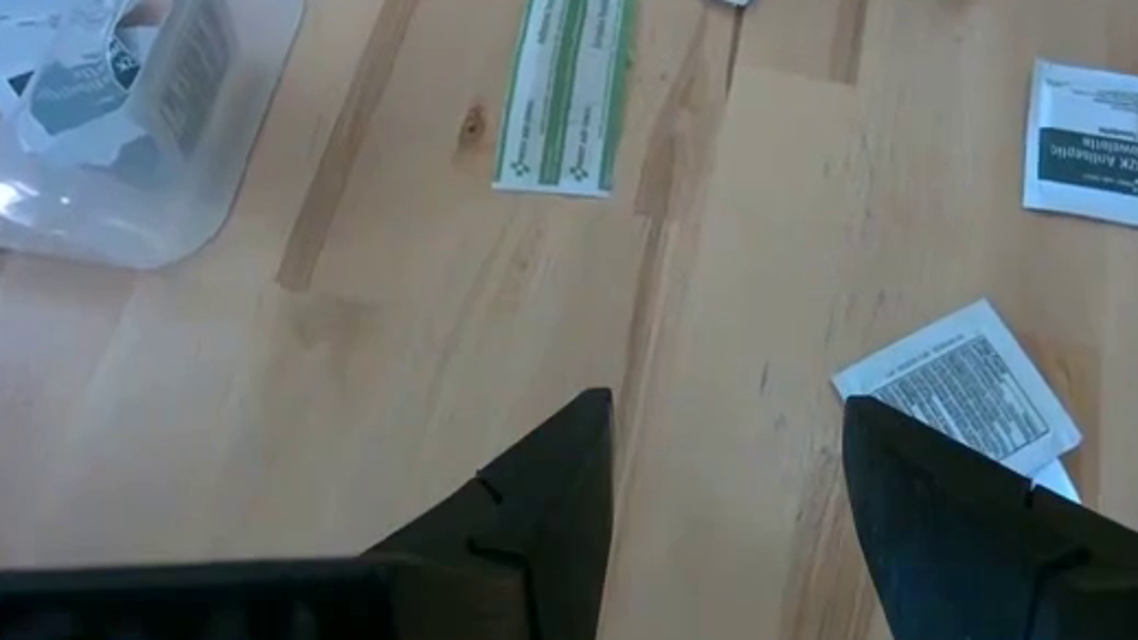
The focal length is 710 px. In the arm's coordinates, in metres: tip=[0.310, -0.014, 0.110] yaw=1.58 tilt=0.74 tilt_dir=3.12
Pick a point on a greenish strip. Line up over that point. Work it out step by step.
Greenish strip: pixel (566, 49)
Where the gripper would land: (699, 501)
Offset right in the image: about -0.047 m
Offset up in the image: about 0.154 m
Image right, in the arm's axes = (cos(yaw), sin(yaw)) = (cos(1.58), sin(1.58)) = (-0.009, 1.000)
Image up, in the arm's axes = (-sin(yaw), cos(yaw)) = (-1.000, -0.009)
Move = offset right * image right + offset up * image up = -0.047 * (-0.009, 1.000) + 0.154 * (-1.000, -0.009) = (-0.154, -0.048) m
Goal = tip + move = (0.310, -0.014) + (-0.154, -0.048) = (0.156, -0.062) m
Length of the move = sqrt((-0.154)^2 + (-0.048)^2) = 0.161 m
Lined up before the move (within 0.02 m)? 0.161 >= 0.02, so no
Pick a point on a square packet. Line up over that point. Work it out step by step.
Square packet: pixel (963, 382)
Where the gripper would land: (699, 501)
Offset right in the image: about 0.079 m
Offset up in the image: about 0.034 m
Image right, in the arm's axes = (cos(yaw), sin(yaw)) = (cos(1.58), sin(1.58)) = (-0.009, 1.000)
Image up, in the arm's axes = (-sin(yaw), cos(yaw)) = (-1.000, -0.009)
Move = offset right * image right + offset up * image up = 0.079 * (-0.009, 1.000) + 0.034 * (-1.000, -0.009) = (-0.035, 0.079) m
Goal = tip + move = (0.310, -0.014) + (-0.035, 0.079) = (0.275, 0.065) m
Length of the move = sqrt((-0.035)^2 + 0.079^2) = 0.086 m
Lined up before the move (within 0.02 m)? 0.086 >= 0.02, so no
